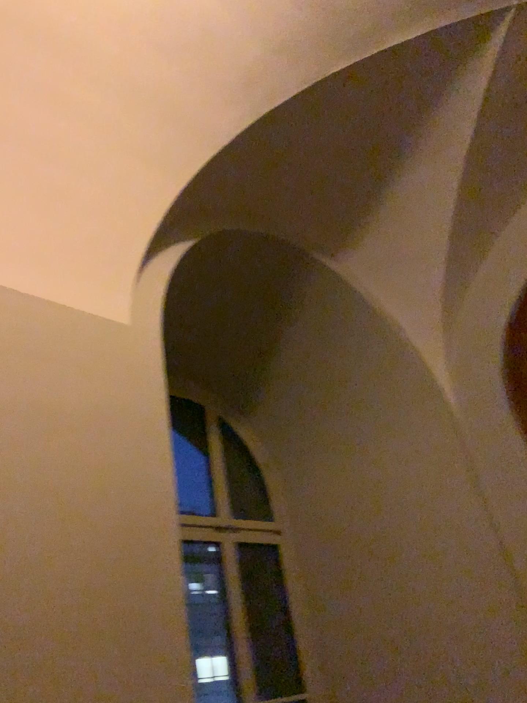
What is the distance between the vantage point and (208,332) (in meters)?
4.13

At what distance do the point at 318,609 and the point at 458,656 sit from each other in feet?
3.18

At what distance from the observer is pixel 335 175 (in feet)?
11.8

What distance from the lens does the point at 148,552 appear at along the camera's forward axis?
188 centimetres

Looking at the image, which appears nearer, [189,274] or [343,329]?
[189,274]

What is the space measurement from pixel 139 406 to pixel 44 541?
62cm

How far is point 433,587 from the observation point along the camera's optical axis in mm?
3561

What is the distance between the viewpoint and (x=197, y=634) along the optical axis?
4.36 m

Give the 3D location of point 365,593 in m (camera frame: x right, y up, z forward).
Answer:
(0.67, -1.62, 3.81)

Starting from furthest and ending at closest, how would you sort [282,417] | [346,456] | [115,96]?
1. [282,417]
2. [346,456]
3. [115,96]

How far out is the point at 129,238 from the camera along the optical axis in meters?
2.51

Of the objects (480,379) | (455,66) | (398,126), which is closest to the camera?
(455,66)

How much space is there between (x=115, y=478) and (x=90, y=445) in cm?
14

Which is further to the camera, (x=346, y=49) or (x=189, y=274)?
(x=189, y=274)

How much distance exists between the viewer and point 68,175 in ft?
7.65

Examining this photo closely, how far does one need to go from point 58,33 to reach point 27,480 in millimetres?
1675

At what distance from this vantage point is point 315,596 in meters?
4.02

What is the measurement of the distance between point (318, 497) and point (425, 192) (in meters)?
2.26

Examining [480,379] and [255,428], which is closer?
[480,379]

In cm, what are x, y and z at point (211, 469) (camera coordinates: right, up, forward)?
(-37, -91, 423)

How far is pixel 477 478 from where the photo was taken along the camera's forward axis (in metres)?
3.69

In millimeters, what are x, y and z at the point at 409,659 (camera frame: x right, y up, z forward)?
(882, -1891, 3512)

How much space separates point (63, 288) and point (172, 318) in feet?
5.47
